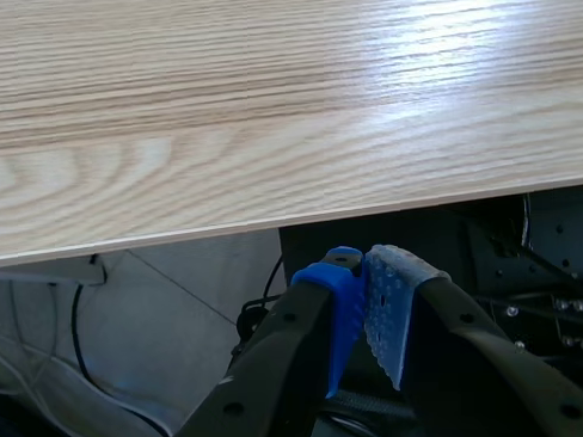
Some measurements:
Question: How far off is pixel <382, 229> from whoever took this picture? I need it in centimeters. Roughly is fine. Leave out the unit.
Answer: 40

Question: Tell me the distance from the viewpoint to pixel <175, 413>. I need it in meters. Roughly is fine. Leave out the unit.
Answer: 0.85

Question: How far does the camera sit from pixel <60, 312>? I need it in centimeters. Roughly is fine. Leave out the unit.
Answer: 87

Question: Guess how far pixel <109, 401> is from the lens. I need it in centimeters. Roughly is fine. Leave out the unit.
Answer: 85

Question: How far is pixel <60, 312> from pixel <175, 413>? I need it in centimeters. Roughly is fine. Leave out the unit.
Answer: 28

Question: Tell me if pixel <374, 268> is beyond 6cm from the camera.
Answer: yes

